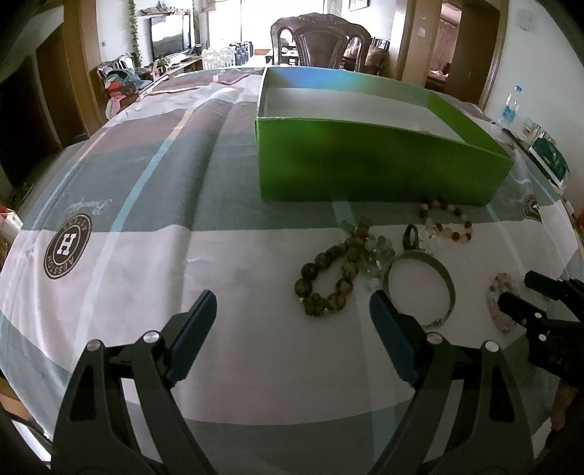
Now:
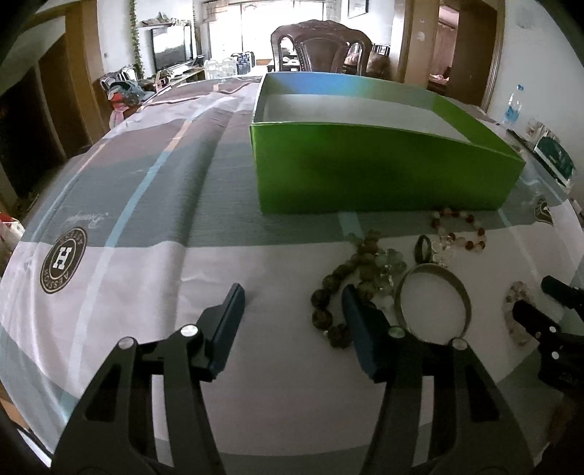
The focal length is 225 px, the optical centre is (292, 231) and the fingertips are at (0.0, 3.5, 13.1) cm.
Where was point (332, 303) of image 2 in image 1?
[320, 279]
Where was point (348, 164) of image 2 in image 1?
[343, 157]
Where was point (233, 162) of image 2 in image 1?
[234, 150]
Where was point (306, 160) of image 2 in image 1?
[304, 152]
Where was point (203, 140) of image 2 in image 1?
[205, 130]
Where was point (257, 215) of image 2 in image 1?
[257, 200]
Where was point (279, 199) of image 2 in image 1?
[277, 187]
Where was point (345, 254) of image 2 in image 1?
[338, 238]
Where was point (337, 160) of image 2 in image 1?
[334, 152]
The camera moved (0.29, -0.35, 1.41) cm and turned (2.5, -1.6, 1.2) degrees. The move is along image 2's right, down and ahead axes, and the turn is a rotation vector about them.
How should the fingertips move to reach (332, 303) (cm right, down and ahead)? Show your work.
Match in image 1: (320, 279)
Lens distortion: too large to triangulate
Estimated depth ~ 12.6 cm
Right of the camera ~ 2.4 cm
Down from the camera ~ 4.2 cm
Offset = (right, down, depth) - fingertips = (2.4, 4.2, 12.6) - (0.0, 3.5, 13.1) = (2.4, 0.7, -0.5) cm
Between the fingers? maybe
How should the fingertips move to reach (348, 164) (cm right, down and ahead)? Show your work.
Match in image 1: (343, 157)
Lens distortion: small
With the camera's turn undone = (343, 157) rotated by (-2.5, 1.6, -1.2) degrees = (347, 166)
Parallax in y = 166 - 164 = 2 px, too small to triangulate
Estimated depth ~ 14.0 cm
Right of the camera ~ 3.7 cm
Down from the camera ~ -4.4 cm
Offset = (right, down, depth) - fingertips = (3.7, -4.4, 14.0) - (0.0, 3.5, 13.1) = (3.7, -7.9, 0.9) cm
Between the fingers? no
